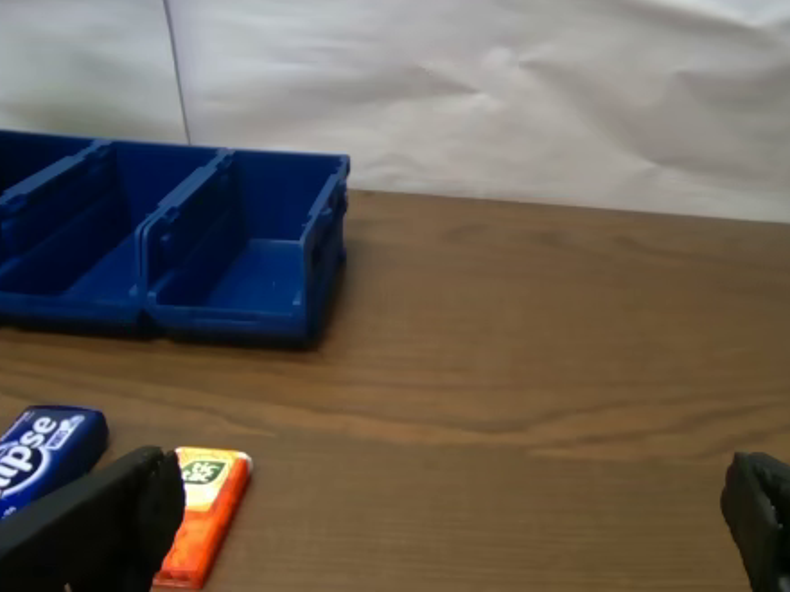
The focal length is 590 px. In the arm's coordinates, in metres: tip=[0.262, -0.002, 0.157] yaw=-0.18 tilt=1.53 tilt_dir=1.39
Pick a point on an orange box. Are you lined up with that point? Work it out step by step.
Orange box: at (203, 494)
Spot straight below the gripper: below the picture
Error right in the picture ≈ -0.107 m
Error up in the picture ≈ 0.104 m
Picture right, in the arm's axes = (cos(yaw), sin(yaw)) = (cos(-0.18), sin(-0.18)) = (0.984, -0.179)
Picture up, in the arm's axes = (-sin(yaw), cos(yaw)) = (0.179, 0.984)
Move = error right * picture right + error up * picture up = -0.107 * (0.984, -0.179) + 0.104 * (0.179, 0.984) = (-0.087, 0.121) m
Target = tip + move = (0.262, -0.002) + (-0.087, 0.121) = (0.175, 0.119) m
Length of the move = sqrt((-0.087)^2 + 0.121^2) = 0.149 m
Lined up (within 0.02 m)? 0.149 >= 0.02, so no
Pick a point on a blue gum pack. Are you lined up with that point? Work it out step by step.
Blue gum pack: at (4, 476)
Spot straight below the gripper: below the picture
Error right in the picture ≈ -0.191 m
Error up in the picture ≈ 0.100 m
Picture right, in the arm's axes = (cos(yaw), sin(yaw)) = (cos(-0.18), sin(-0.18)) = (0.984, -0.179)
Picture up, in the arm's axes = (-sin(yaw), cos(yaw)) = (0.179, 0.984)
Move = error right * picture right + error up * picture up = -0.191 * (0.984, -0.179) + 0.100 * (0.179, 0.984) = (-0.170, 0.133) m
Target = tip + move = (0.262, -0.002) + (-0.170, 0.133) = (0.092, 0.131) m
Length of the move = sqrt((-0.170)^2 + 0.133^2) = 0.216 m
Lined up (within 0.02 m)? 0.216 >= 0.02, so no
